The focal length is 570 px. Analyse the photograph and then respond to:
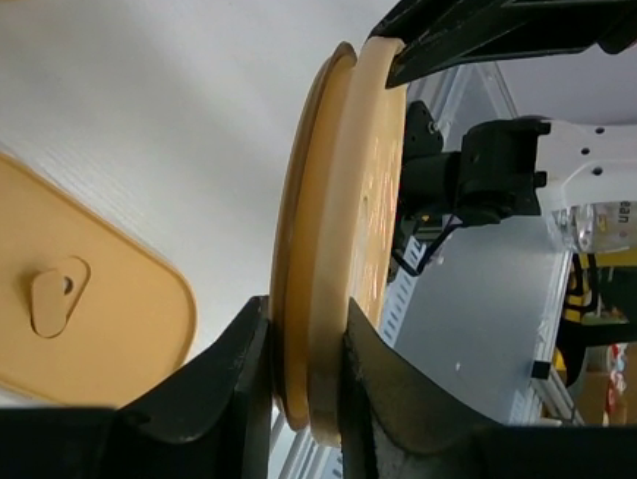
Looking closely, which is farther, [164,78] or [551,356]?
[551,356]

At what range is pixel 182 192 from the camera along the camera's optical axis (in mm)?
380

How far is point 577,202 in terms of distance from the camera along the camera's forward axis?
47.4 centimetres

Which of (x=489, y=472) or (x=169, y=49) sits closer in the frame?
(x=489, y=472)

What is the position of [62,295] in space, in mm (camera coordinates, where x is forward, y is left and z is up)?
(303, 138, -30)

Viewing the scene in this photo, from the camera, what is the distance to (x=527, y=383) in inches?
35.35

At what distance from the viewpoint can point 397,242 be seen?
0.571 m

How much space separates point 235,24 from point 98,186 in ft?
0.555

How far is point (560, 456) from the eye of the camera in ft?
0.107

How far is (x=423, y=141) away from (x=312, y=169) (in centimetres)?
53.1

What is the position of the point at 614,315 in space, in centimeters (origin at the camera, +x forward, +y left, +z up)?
(211.1, -107.6, -27.7)

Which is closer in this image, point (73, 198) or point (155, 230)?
point (73, 198)

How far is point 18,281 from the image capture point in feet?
0.950

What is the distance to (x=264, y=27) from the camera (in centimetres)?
44.4

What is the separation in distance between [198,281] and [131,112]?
0.395 feet

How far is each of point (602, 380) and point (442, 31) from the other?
8.887ft

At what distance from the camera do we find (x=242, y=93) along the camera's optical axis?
1.391ft

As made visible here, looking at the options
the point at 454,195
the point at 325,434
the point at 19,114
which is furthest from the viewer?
the point at 454,195

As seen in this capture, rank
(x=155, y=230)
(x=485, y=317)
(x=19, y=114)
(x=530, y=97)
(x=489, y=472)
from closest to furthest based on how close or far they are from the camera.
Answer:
(x=489, y=472)
(x=19, y=114)
(x=155, y=230)
(x=485, y=317)
(x=530, y=97)

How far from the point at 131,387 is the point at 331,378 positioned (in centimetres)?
25.9

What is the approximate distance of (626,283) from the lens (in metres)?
2.122

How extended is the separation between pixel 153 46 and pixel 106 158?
3.28 inches

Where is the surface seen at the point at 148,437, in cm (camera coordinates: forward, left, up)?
(4.2, 1.3, -1.5)
